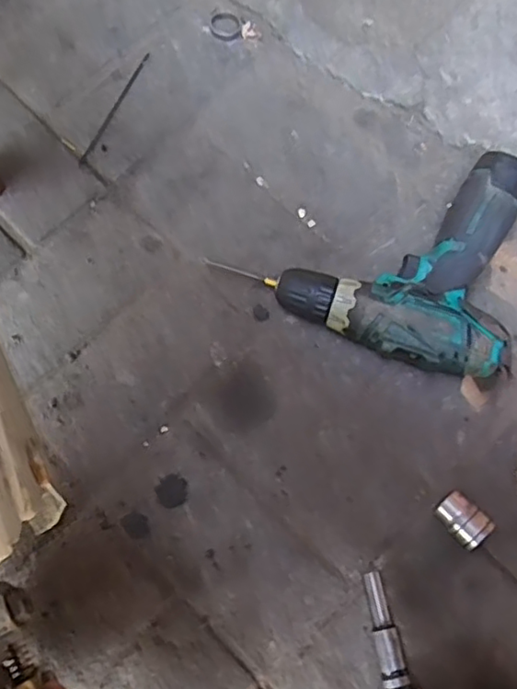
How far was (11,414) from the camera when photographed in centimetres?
25.2

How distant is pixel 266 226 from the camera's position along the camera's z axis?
567mm

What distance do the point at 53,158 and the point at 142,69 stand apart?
0.13m

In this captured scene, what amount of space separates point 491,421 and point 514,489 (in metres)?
0.06

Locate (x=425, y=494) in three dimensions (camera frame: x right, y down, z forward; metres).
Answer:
(0.136, 0.122, 0.505)

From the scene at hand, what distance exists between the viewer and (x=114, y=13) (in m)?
0.64

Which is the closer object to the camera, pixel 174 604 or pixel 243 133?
pixel 174 604

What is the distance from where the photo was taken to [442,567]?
0.49 m

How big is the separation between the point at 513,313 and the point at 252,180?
26.5 centimetres

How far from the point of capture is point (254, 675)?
1.570 ft

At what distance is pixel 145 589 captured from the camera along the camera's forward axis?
49.4 cm

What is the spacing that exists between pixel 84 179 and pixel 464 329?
14.65 inches

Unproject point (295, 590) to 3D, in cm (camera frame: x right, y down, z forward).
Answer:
(2.9, 19.3, 49.1)

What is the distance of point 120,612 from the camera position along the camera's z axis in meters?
0.49

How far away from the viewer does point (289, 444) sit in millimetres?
518

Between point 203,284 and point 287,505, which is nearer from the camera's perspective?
point 287,505

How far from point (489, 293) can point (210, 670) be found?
387mm

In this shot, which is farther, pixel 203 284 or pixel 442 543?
pixel 203 284

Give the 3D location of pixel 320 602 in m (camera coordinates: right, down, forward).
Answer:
(0.049, 0.202, 0.488)

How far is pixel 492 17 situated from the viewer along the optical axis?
57.4cm

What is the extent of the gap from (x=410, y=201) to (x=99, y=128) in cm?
30.6
